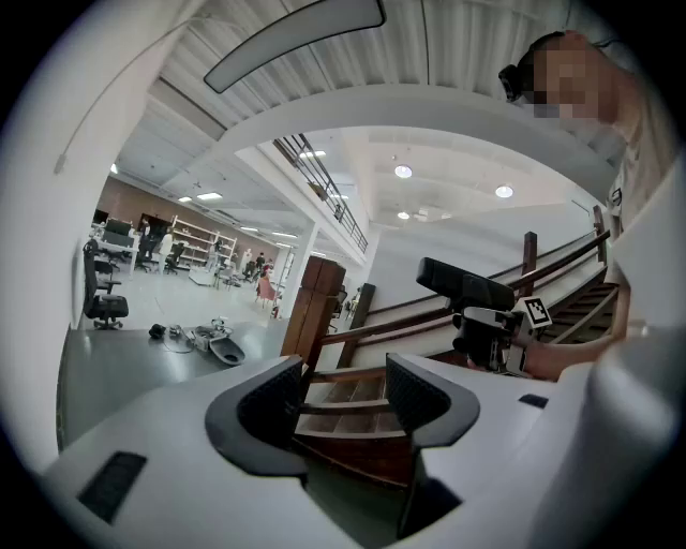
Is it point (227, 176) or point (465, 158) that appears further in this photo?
point (465, 158)

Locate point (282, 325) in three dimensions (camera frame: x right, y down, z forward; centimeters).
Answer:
(-134.2, 106.7, 338.8)

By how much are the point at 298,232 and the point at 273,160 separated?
3.06 meters

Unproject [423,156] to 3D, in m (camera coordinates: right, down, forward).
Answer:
(2.593, -3.905, 4.181)

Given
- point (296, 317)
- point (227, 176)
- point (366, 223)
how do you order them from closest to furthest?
point (296, 317) < point (227, 176) < point (366, 223)

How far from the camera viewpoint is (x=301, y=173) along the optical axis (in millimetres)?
3270

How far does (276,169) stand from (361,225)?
4963 mm

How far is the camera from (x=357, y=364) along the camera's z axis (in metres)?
2.03

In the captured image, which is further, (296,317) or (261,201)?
(261,201)

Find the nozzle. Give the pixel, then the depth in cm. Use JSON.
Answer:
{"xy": [461, 282], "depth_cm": 29.7}

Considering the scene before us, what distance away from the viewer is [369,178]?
579.1cm

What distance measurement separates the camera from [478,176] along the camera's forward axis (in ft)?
12.95

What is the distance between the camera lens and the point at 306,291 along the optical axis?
0.75 meters

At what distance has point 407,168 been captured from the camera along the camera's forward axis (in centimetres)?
412.4

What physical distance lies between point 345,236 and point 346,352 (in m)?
3.94

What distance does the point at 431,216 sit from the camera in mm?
6338

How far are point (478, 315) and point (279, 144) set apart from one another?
11.618 feet

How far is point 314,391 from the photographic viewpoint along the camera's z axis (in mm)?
1430
